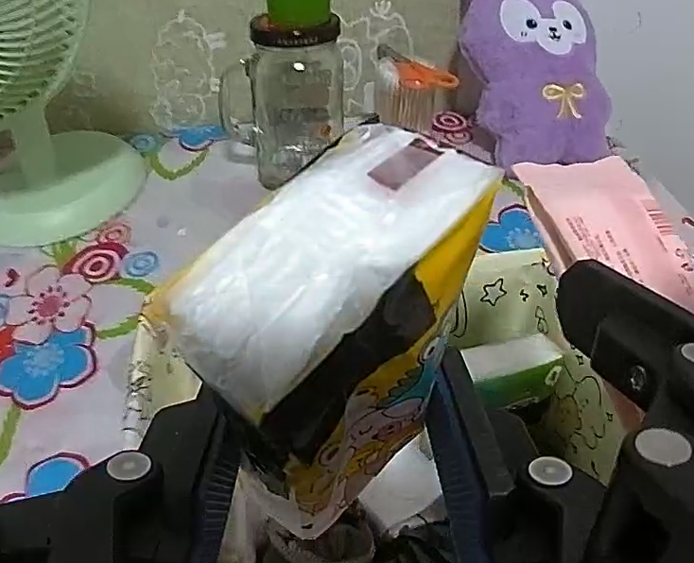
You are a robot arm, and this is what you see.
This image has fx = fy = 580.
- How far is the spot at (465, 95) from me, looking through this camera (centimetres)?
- 58.1 cm
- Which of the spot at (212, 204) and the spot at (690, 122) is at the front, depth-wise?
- the spot at (212, 204)
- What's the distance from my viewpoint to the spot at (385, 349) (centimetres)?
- 7.5 cm
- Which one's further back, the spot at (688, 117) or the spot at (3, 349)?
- the spot at (688, 117)
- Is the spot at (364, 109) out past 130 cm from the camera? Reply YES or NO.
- NO
